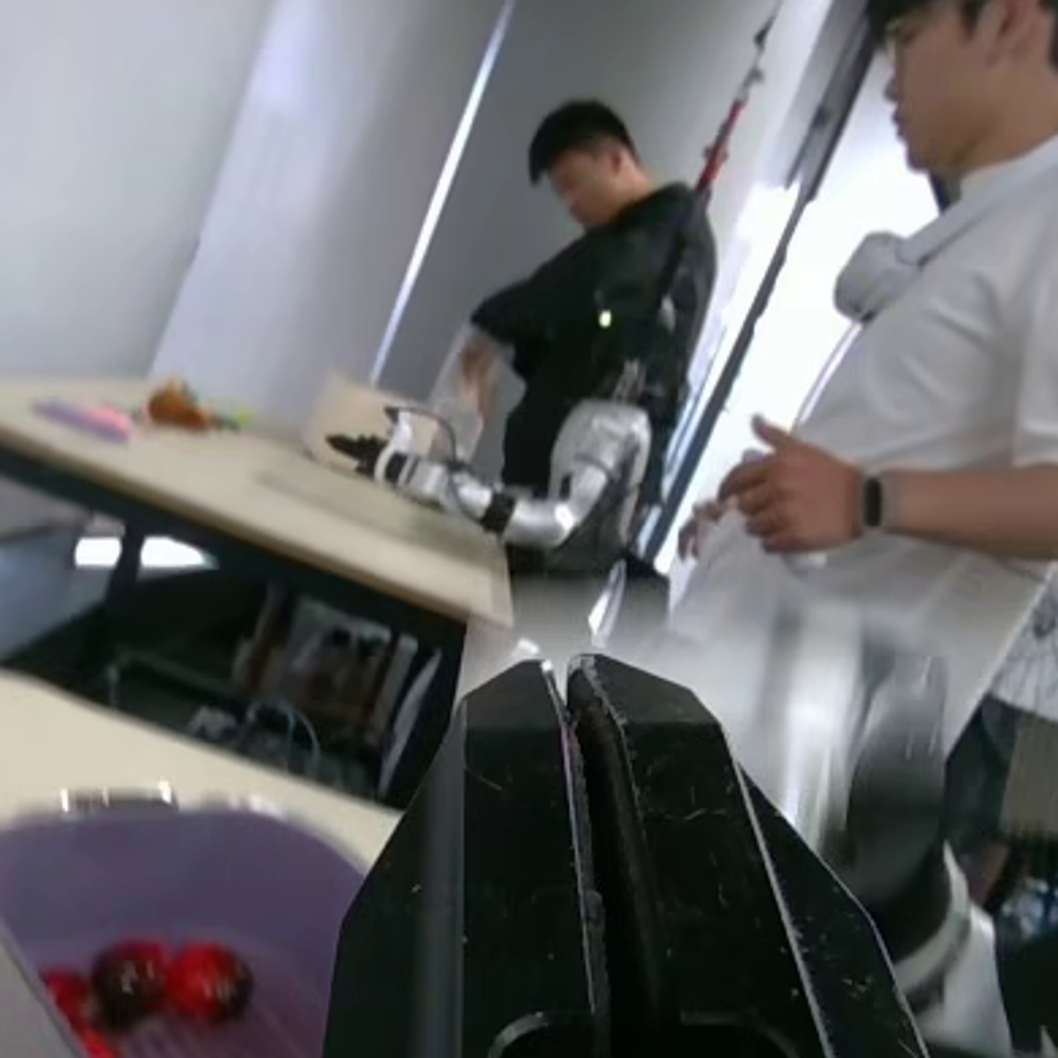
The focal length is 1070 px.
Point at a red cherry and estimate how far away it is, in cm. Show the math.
Pixel: (210, 980)
Endpoints: (169, 966), (247, 997)
Apparent size = √((247 − 169)² + (997 − 966)²) = 84 px
Real size ≈ 3.1 cm
Depth = focal length × real size ÷ apparent size = 1070 × 3.1 ÷ 84 = 39.5 cm
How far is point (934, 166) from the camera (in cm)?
99.2
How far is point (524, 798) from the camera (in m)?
0.069
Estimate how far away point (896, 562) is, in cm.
94.6
